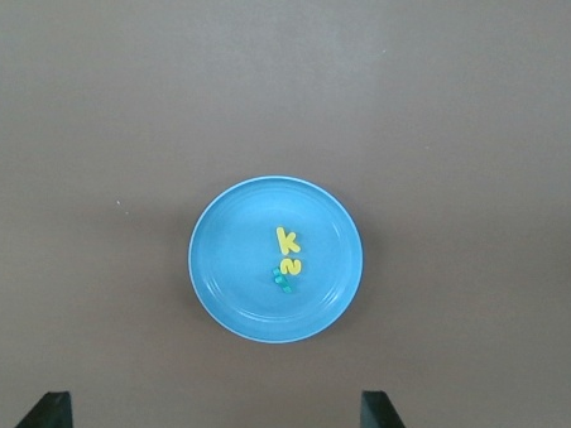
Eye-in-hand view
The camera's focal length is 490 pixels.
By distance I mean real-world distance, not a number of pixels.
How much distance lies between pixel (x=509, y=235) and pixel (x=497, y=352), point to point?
14.7 cm.
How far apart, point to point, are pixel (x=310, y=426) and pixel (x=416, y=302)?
20.9 cm.
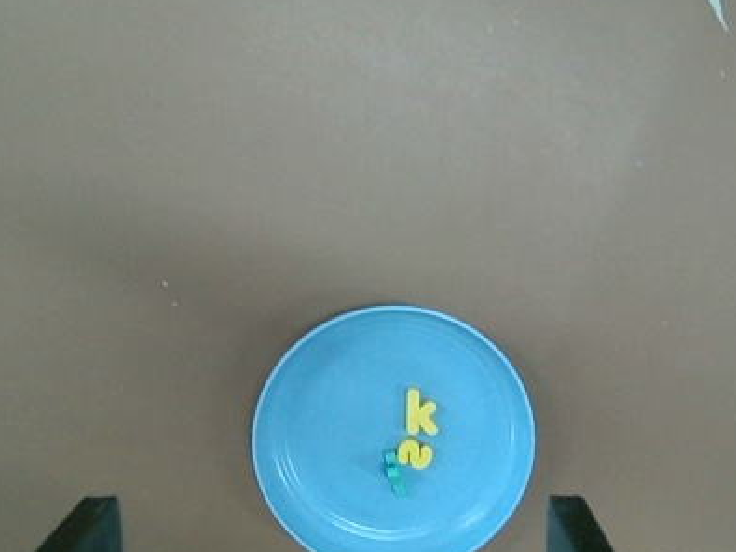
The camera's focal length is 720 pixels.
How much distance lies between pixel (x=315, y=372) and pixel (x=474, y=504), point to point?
15.1 cm.
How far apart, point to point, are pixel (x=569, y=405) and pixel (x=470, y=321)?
9.7 cm.
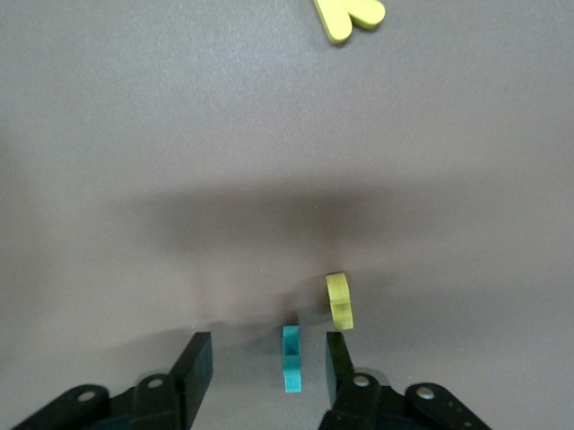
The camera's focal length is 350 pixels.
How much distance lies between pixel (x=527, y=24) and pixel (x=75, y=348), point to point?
24.4 cm.
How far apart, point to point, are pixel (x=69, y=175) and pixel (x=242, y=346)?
10.9 cm.
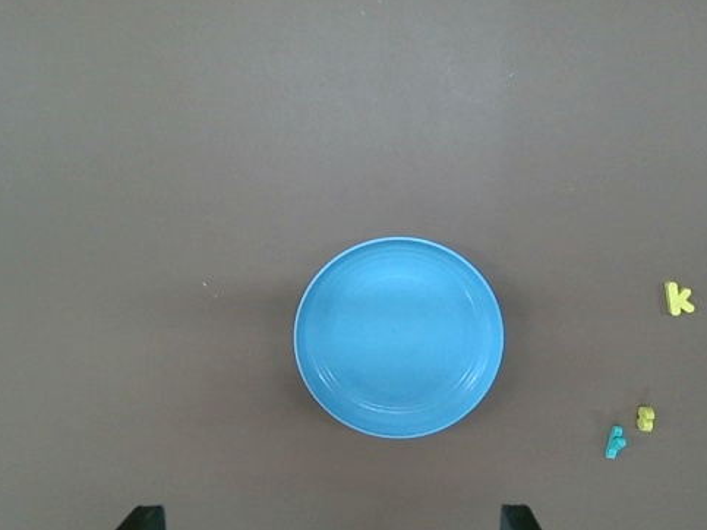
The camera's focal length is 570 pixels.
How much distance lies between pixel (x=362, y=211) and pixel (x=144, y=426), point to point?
31.8 cm.
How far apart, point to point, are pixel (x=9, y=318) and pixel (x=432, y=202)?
43.6 cm.
